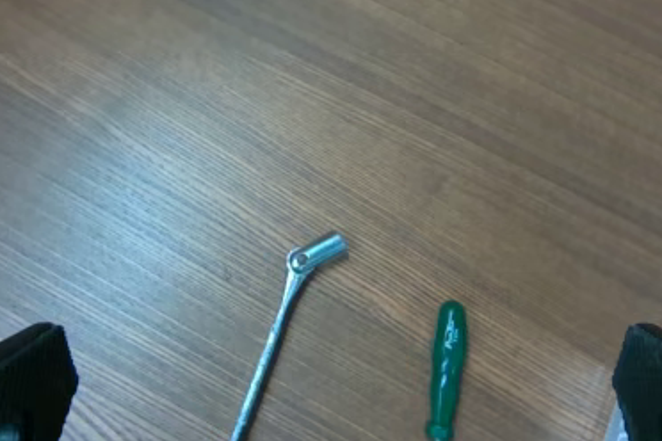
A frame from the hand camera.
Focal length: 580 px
### how far away is the green-handled screwdriver at pixel 449,347 from the camera in this shot
No need to be exact.
33 cm

### Which direction and how far sideways to align the fingertips with the green-handled screwdriver at pixel 449,347? No need to be exact.
6 cm right

